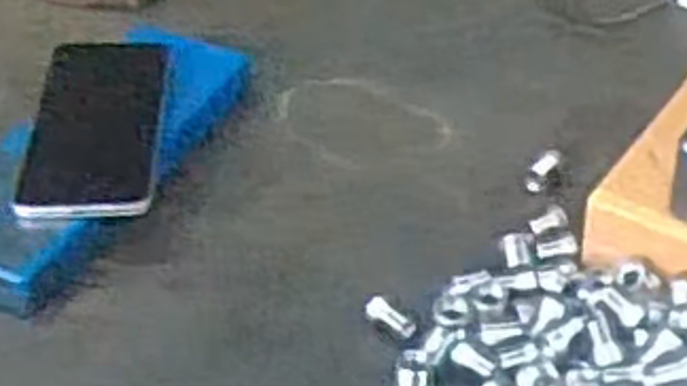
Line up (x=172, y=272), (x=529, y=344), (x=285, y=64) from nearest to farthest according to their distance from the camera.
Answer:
(x=529, y=344)
(x=172, y=272)
(x=285, y=64)

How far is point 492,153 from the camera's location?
0.78 metres

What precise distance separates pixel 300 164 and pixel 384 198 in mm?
58

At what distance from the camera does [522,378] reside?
602mm

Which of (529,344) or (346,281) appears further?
(346,281)

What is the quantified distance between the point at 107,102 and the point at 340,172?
0.15m

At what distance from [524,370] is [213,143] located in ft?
0.87

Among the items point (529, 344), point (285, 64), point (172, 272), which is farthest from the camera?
point (285, 64)

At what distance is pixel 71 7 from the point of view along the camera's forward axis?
0.92 metres

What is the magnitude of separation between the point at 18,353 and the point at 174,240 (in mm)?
109

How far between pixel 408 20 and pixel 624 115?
0.697 feet

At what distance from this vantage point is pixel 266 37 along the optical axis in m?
0.90

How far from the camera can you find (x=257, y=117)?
0.80 meters

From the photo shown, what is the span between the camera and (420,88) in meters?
0.86

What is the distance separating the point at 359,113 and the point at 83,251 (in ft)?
0.71

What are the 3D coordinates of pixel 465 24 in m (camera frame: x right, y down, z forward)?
(0.093, -0.129, 0.922)

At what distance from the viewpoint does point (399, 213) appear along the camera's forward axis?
746mm

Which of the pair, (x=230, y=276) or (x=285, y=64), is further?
(x=285, y=64)

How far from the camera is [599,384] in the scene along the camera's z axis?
1.920 ft

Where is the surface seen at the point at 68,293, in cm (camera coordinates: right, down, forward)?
(-14.6, 5.4, 66.6)

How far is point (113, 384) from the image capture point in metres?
0.63

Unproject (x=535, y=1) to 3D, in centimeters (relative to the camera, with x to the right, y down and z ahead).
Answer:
(14.9, -14.9, 93.6)

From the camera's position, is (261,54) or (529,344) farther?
(261,54)
